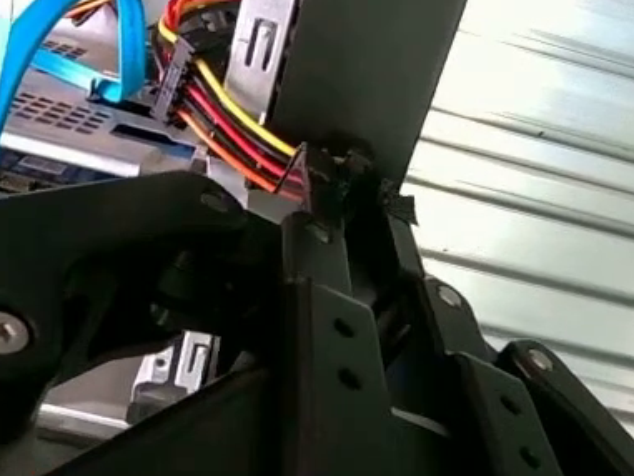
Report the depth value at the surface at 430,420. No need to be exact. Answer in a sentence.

The range from the camera to the surface at 430,420 is 96 mm.

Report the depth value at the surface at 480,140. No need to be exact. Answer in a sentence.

The range from the camera to the surface at 480,140 is 340 mm.

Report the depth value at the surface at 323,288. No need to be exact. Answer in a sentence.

The range from the camera to the surface at 323,288 is 99 mm.

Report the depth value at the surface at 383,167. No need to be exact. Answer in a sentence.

The range from the camera to the surface at 383,167 is 165 mm.

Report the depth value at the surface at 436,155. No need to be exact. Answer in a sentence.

The range from the camera to the surface at 436,155 is 344 mm.

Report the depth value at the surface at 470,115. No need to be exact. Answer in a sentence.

The range from the camera to the surface at 470,115 is 335 mm.

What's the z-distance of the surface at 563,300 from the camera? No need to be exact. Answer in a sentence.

In camera coordinates, the surface at 563,300 has a depth of 382 mm.

